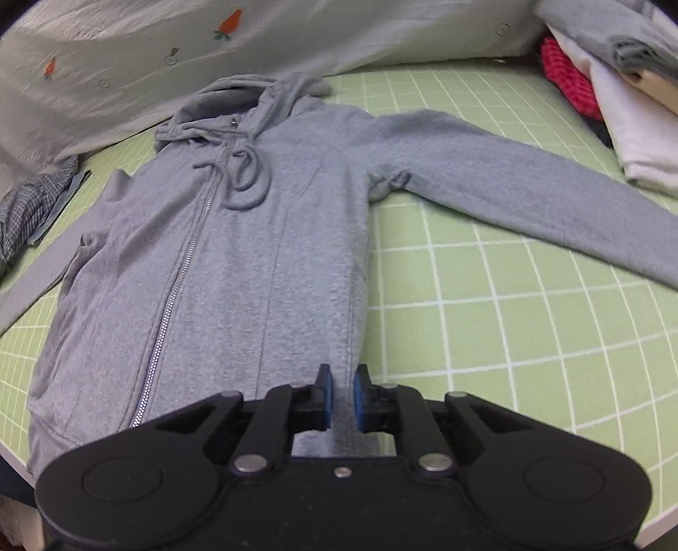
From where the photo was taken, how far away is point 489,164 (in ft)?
0.84

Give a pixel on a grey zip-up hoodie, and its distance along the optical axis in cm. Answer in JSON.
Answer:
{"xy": [237, 262], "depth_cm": 23.6}

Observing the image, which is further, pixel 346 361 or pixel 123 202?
pixel 123 202

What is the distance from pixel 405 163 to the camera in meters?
0.27

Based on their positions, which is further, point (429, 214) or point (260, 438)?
point (429, 214)

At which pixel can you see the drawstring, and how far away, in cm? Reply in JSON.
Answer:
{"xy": [246, 182], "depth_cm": 29.5}

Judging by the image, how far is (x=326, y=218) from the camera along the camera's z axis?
0.23 meters

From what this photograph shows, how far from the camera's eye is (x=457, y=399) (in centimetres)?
8.5

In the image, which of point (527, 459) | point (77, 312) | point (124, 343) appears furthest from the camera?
point (77, 312)

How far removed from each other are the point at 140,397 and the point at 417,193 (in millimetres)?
269

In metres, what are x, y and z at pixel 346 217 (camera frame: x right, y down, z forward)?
(0.000, -0.056, 0.226)

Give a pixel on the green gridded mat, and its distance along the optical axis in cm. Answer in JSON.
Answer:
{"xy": [509, 322], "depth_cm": 18.1}

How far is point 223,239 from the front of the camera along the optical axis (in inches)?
10.00

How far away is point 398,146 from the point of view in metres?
0.29

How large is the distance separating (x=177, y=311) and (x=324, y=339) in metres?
0.14

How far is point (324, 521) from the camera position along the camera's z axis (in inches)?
1.62

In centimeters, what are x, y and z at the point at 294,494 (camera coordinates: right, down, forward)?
(-0.9, 3.5, 4.7)

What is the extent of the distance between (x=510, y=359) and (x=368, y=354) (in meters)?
0.09

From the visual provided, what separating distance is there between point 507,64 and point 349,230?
1.684 ft

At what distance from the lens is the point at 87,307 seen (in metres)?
0.25
